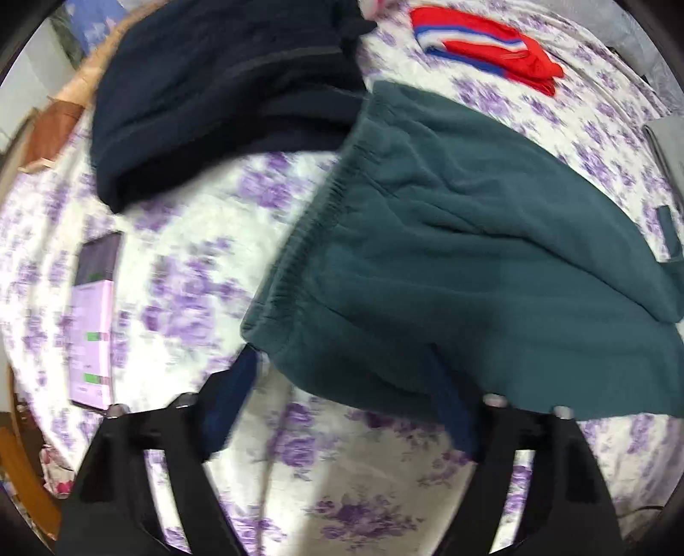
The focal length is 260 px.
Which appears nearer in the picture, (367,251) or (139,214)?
(367,251)

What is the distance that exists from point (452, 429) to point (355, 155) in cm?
15.0

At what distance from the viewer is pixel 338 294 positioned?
13.4 centimetres

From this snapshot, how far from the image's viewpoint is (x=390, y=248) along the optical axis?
0.485 feet

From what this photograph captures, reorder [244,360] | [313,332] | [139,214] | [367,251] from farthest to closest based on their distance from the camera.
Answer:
1. [139,214]
2. [367,251]
3. [313,332]
4. [244,360]

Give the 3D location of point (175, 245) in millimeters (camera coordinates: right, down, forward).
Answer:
(-109, -24, 149)

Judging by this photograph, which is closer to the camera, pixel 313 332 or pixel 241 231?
pixel 313 332

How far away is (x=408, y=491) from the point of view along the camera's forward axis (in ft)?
0.386

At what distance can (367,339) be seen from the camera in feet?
0.425

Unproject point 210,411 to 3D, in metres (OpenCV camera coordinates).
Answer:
(-0.041, 0.041, 0.068)

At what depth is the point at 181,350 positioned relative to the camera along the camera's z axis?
127 mm

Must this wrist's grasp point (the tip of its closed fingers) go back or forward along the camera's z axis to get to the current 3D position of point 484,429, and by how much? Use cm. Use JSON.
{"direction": "back", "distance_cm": 7.0}

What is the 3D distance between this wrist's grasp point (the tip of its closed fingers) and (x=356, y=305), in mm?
24

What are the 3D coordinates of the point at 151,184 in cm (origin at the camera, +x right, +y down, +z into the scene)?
(-14.3, -7.3, 15.2)

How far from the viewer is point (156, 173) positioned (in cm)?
14.1

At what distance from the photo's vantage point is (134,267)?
153mm

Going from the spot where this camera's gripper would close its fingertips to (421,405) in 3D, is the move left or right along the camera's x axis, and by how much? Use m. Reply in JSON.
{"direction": "right", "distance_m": 0.044}

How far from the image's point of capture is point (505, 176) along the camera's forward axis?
0.519 ft

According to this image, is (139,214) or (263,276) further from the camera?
(139,214)

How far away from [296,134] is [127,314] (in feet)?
0.576

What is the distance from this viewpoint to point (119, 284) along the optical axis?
0.498 feet

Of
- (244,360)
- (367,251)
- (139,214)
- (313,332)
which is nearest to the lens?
(244,360)

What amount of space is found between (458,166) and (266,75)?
143 millimetres

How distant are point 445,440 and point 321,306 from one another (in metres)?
0.108

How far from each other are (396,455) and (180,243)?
188 millimetres

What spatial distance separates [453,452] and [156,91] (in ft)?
0.932

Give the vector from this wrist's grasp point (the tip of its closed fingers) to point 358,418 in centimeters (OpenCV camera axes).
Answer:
(1.1, 4.3, 0.4)
